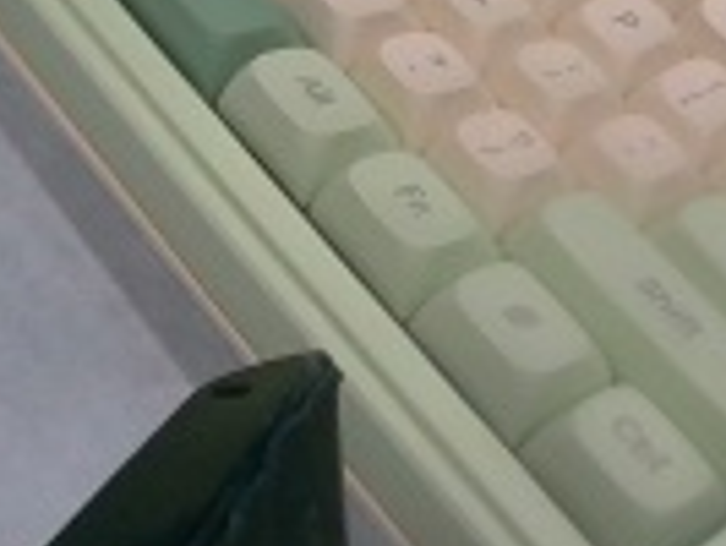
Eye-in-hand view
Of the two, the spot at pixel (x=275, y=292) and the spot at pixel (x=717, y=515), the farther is the spot at pixel (x=275, y=292).
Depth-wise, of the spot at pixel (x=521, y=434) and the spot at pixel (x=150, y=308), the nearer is the spot at pixel (x=521, y=434).
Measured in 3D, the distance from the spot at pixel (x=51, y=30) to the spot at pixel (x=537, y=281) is 8.3cm.
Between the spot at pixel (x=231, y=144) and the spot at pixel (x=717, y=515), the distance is 8.6cm.
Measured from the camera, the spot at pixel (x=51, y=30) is 19.4cm away.
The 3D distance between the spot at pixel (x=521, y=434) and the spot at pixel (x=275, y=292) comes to 3.8cm.
